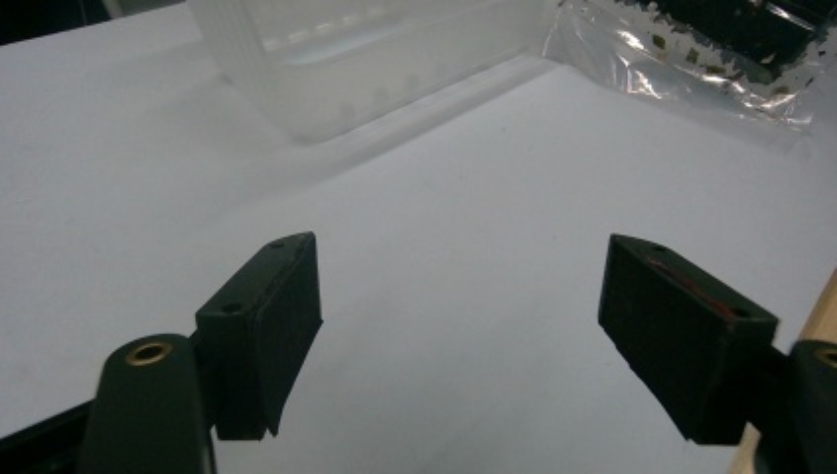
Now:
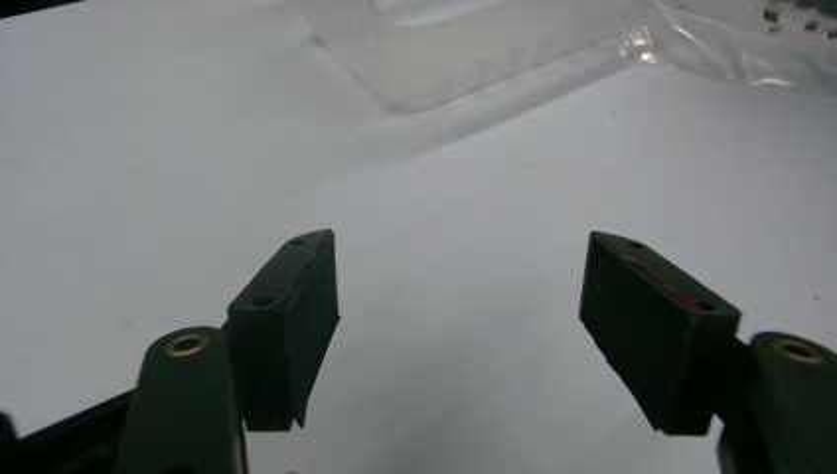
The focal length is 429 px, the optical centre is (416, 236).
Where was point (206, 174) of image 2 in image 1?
[112, 217]
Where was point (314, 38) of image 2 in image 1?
[223, 77]
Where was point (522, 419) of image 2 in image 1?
[411, 415]
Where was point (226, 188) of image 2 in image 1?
[132, 229]
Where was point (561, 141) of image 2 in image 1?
[455, 158]
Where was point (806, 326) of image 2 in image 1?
hidden
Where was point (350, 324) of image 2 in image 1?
hidden
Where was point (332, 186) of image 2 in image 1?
[239, 218]
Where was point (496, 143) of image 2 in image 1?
[395, 164]
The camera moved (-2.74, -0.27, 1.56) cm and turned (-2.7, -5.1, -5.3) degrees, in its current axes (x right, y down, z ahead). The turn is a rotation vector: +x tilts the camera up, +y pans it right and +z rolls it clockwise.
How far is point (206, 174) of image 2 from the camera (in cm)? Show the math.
Same point in image 1: (112, 217)
Lens distortion: small
With the camera's turn undone = (112, 217) rotated by (2.7, 5.1, 5.3) degrees = (169, 173)
Parallax in x = 169 − 206 = -37 px
Pixels from centre = 169 − 416 = -247 px
Depth = (focal length × move right − pixels from centre × move ahead) ÷ parallax = (429 × (-2.74) − (-247) × 1.56) ÷ (-37) = (-1175.46 − (-385.32)) ÷ (-37) = -790.14 ÷ (-37) = 21.4 cm
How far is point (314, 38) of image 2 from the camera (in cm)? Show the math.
Same point in image 1: (223, 77)
Lens distortion: small
With the camera's turn undone = (223, 77) rotated by (2.7, 5.1, 5.3) degrees = (280, 44)
Parallax in x = 280 − 314 = -34 px
Pixels from centre = 280 − 416 = -136 px
Depth = (focal length × move right − pixels from centre × move ahead) ÷ parallax = (429 × (-2.74) − (-136) × 1.56) ÷ (-34) = (-1175.46 − (-212.16)) ÷ (-34) = -963.3 ÷ (-34) = 28.3 cm
